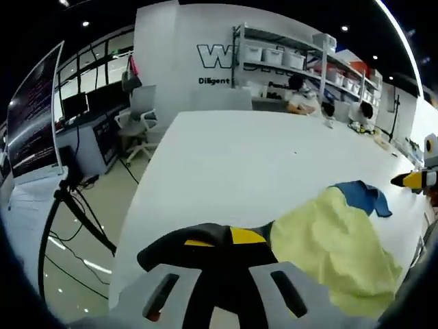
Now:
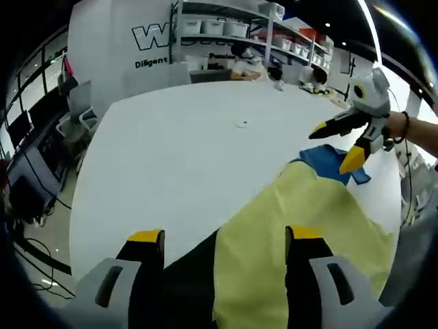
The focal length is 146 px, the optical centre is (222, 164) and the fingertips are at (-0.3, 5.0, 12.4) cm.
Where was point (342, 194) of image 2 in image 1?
[364, 222]
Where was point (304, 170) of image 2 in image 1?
[338, 196]
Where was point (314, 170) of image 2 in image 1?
[345, 198]
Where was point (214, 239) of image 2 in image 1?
[269, 228]
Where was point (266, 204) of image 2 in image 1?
[307, 213]
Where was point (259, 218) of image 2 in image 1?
[298, 221]
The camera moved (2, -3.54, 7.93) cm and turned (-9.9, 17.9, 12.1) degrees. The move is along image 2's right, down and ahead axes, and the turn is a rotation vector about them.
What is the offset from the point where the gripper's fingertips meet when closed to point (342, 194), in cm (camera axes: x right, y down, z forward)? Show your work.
Same point in image 1: (364, 222)
Lens distortion: too large to triangulate
Depth by eye ≈ 22.0 cm
Right of the camera ≈ 25.0 cm
Down from the camera ≈ 6.2 cm
From the fingertips = (right, down, depth) - fingertips = (25.0, 6.2, 22.0) - (-0.3, 5.0, 12.4) = (25.3, 1.2, 9.6) cm
Between the fingers? no
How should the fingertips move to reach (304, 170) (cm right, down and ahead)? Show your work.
Same point in image 1: (338, 196)
Lens distortion: too large to triangulate
Depth by eye ≈ 26.6 cm
Right of the camera ≈ 17.1 cm
Down from the camera ≈ 1.2 cm
From the fingertips = (right, down, depth) - fingertips = (17.1, 1.2, 26.6) - (-0.3, 5.0, 12.4) = (17.4, -3.8, 14.2) cm
Between the fingers? no
